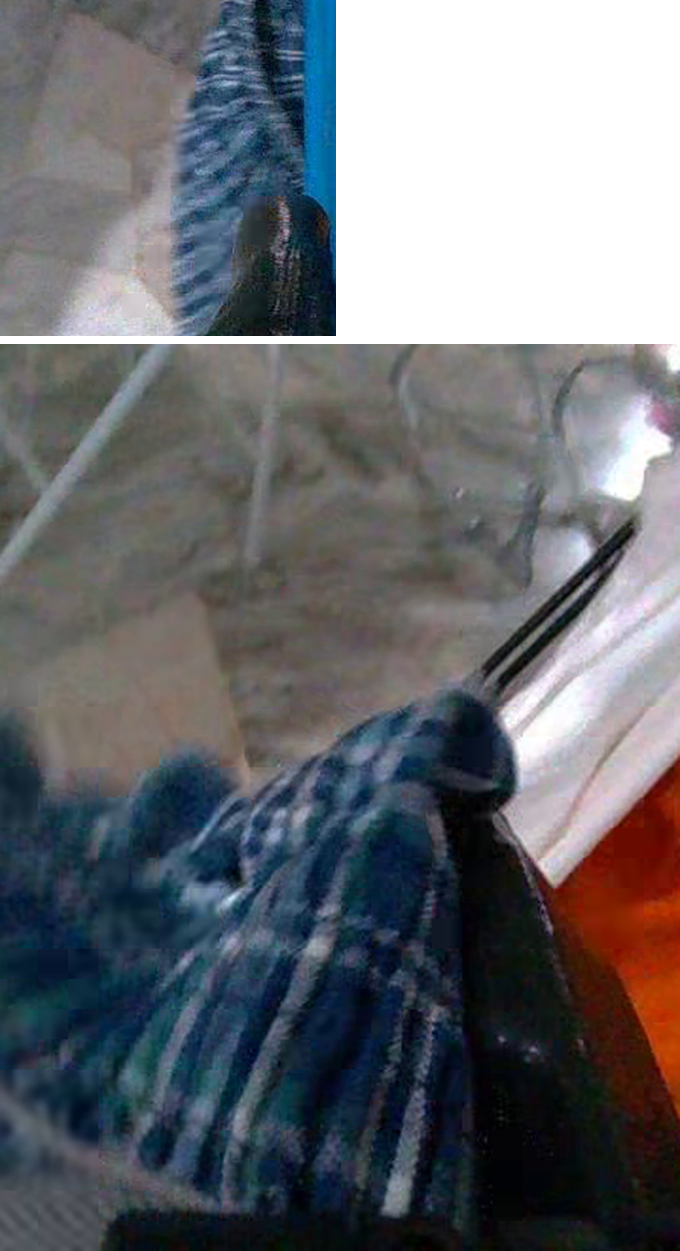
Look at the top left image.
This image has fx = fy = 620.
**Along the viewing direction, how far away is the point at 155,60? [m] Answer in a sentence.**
Looking through the camera, the point at 155,60 is about 1.124 m away.

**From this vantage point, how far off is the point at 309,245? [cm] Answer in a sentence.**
The z-distance from the camera to the point at 309,245 is 7.4 cm.

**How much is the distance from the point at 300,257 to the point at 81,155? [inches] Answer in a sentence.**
The 3D distance between the point at 300,257 and the point at 81,155 comes to 36.7 in.

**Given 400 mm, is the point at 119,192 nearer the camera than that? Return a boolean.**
False

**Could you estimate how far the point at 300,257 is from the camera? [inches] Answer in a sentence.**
From the lens, the point at 300,257 is about 2.8 in away.

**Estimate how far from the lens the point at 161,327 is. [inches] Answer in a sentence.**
The point at 161,327 sits 32.1 in from the camera.

